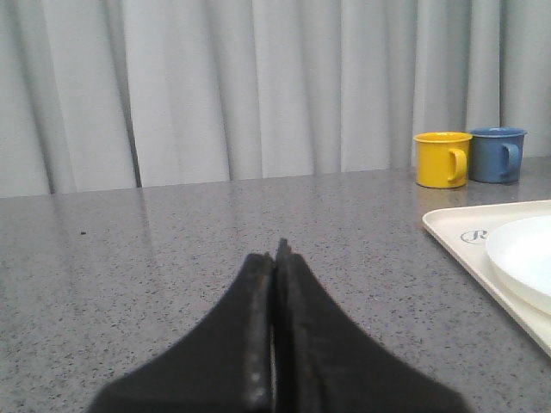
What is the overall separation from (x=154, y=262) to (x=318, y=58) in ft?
1.40

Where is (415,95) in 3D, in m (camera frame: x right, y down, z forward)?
(0.230, -0.152, 0.703)

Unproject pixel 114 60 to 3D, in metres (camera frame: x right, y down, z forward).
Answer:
(-0.256, -0.201, 0.674)

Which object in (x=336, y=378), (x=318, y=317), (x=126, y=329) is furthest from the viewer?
(x=126, y=329)

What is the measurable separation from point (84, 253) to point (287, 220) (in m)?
0.23

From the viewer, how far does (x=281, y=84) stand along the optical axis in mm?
680

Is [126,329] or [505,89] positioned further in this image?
[505,89]

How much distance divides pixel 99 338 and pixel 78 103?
48.1 centimetres

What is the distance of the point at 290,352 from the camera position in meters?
0.08

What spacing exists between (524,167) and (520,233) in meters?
0.34

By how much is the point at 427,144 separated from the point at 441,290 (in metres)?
0.31

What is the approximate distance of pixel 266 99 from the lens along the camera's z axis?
686 millimetres

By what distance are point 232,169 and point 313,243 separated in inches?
12.93

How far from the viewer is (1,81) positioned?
0.66m

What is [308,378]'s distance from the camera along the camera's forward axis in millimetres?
67

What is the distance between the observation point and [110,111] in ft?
2.24

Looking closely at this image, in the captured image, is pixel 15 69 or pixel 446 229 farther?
pixel 15 69

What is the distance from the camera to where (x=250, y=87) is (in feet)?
2.27

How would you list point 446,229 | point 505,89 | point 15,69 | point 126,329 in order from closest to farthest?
1. point 126,329
2. point 446,229
3. point 15,69
4. point 505,89

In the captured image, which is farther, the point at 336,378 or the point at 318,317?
the point at 318,317

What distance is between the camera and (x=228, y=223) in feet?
1.71

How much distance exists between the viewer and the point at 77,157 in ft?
2.30

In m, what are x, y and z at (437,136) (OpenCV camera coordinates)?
(0.243, -0.077, 0.637)
